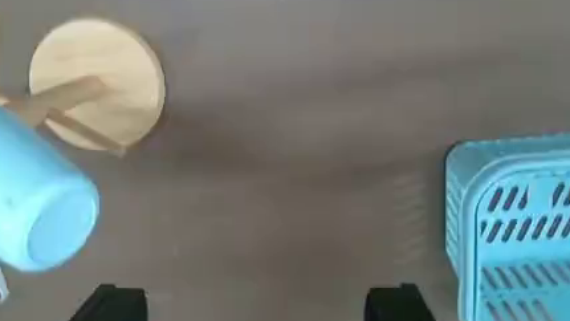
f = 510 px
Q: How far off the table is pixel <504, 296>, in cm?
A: Its height is 7.1 centimetres.
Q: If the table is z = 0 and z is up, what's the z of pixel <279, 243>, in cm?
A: Its height is 0.0 centimetres.
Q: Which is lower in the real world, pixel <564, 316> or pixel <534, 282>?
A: It's pixel <534, 282>.
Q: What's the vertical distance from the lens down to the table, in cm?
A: It's 56.9 centimetres up.
